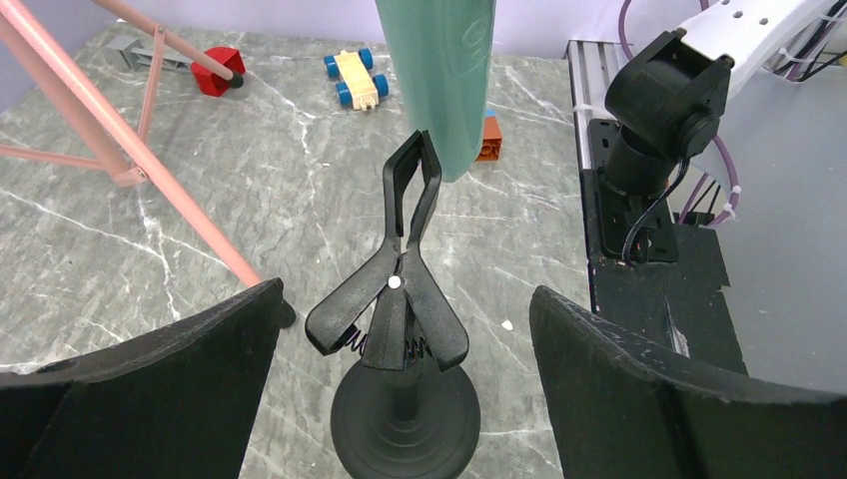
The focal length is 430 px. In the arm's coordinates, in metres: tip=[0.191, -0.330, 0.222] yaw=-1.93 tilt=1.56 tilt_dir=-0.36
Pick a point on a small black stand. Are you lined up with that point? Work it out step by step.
Small black stand: at (404, 423)
Spot straight below the gripper: (404, 292)
Error right in the picture ≈ -0.010 m
Error up in the picture ≈ 0.012 m, after correcting for the viewing angle (in raw pixels, the point is below the landing spot)
Picture right, in the arm's axes = (cos(yaw), sin(yaw)) = (cos(-1.93), sin(-1.93)) = (-0.352, -0.936)
Picture up, in the arm's axes = (-sin(yaw), cos(yaw)) = (0.936, -0.352)
Move = error right × picture right + error up × picture up = -0.010 × (-0.352, -0.936) + 0.012 × (0.936, -0.352) = (0.015, 0.005) m
Goal = tip + move = (0.191, -0.330) + (0.015, 0.005) = (0.206, -0.325) m
Length of the move = √(0.015² + 0.005²) = 0.016 m
Lined up (within 0.02 m)? 0.016 < 0.02, so yes
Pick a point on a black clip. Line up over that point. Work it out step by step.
Black clip: at (393, 278)
Spot straight below the gripper: (404, 292)
Error right in the picture ≈ -0.002 m
Error up in the picture ≈ -0.005 m, after correcting for the viewing angle (in raw pixels, the point is above the landing spot)
Picture right, in the arm's axes = (cos(yaw), sin(yaw)) = (cos(-1.93), sin(-1.93)) = (-0.352, -0.936)
Picture up, in the arm's axes = (-sin(yaw), cos(yaw)) = (0.936, -0.352)
Move = error right × picture right + error up × picture up = -0.002 × (-0.352, -0.936) + (-0.005) × (0.936, -0.352) = (-0.004, 0.004) m
Goal = tip + move = (0.191, -0.330) + (-0.004, 0.004) = (0.187, -0.326) m
Length of the move = √((-0.004)² + 0.004²) = 0.006 m
Lined up already (within 0.02 m)? 0.006 < 0.02, so yes
